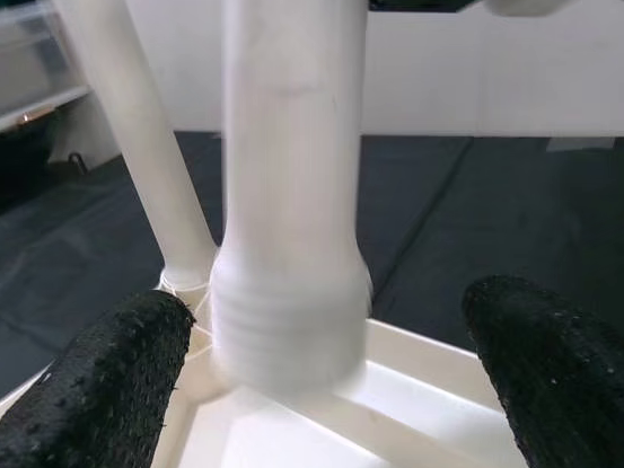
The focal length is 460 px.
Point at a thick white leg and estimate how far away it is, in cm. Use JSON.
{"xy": [98, 21], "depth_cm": 24.1}
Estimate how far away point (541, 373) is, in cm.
7.5
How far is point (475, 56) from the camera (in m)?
0.493
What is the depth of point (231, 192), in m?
0.118
